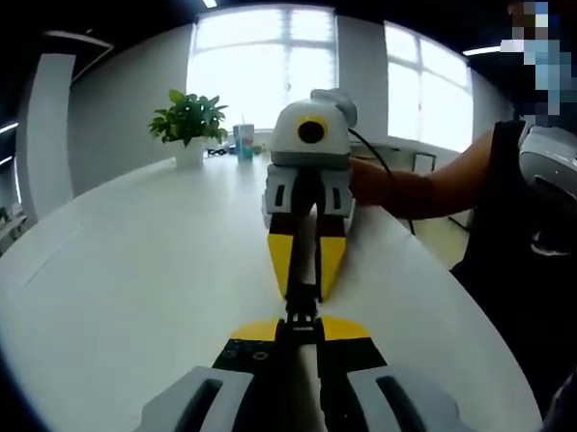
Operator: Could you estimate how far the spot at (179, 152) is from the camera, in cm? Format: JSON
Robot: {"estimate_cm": 74.8}
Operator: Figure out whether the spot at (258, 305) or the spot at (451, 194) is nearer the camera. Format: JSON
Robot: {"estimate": "spot at (258, 305)"}
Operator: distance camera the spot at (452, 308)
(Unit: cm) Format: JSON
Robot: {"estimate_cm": 11.6}
